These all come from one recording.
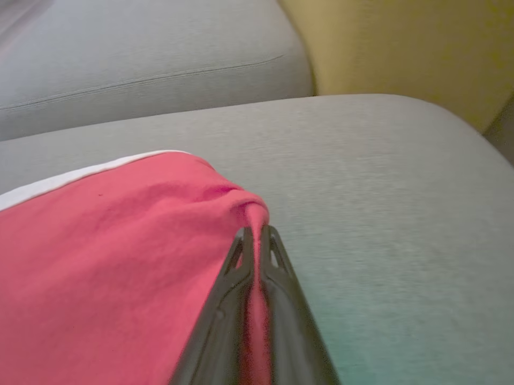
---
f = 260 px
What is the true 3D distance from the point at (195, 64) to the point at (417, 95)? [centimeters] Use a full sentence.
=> The point at (195, 64) and the point at (417, 95) sit about 33.4 cm from each other.
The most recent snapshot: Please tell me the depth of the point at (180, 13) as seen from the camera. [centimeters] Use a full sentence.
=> The point at (180, 13) appears at a camera distance of 51.5 cm.
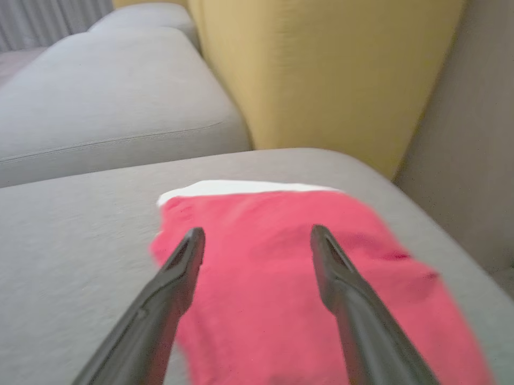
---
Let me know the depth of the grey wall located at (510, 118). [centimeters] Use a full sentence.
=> The grey wall located at (510, 118) sits 38.5 cm from the camera.
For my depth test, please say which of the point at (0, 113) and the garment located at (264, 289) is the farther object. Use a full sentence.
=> For the point at (0, 113) versus the garment located at (264, 289), the deeper object is the point at (0, 113).
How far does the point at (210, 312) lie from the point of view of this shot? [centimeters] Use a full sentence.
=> The camera's distance to the point at (210, 312) comes out to 17.1 cm.
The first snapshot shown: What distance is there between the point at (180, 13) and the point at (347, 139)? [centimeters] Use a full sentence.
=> Between the point at (180, 13) and the point at (347, 139), the distance is 44.9 cm.
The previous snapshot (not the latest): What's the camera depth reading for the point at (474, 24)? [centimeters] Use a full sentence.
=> The range from the camera to the point at (474, 24) is 32.9 cm.
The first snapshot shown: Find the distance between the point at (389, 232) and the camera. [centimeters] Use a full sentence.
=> Along the camera's viewing axis, the point at (389, 232) is 18.3 cm out.
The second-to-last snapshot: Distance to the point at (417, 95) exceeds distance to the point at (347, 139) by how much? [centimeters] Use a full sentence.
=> The offset in depth of the point at (417, 95) relative to the point at (347, 139) is 14.0 cm.
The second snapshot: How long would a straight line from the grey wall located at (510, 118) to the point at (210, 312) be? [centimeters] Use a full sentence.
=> A string stretched from the grey wall located at (510, 118) to the point at (210, 312) would measure 49.4 cm.
